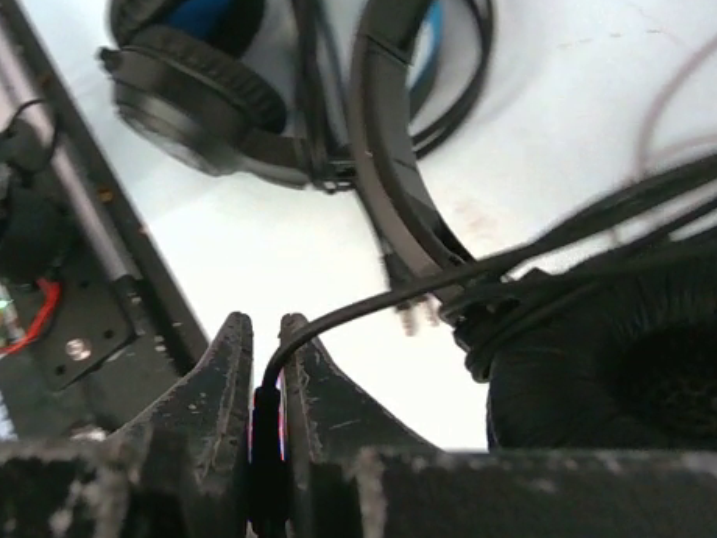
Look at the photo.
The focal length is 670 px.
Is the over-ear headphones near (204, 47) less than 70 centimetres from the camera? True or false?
true
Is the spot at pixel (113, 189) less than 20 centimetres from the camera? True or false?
false
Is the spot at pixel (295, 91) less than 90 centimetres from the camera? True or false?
true
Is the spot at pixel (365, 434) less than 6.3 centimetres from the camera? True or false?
false
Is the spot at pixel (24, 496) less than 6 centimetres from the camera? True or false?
true
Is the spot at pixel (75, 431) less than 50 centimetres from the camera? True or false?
true
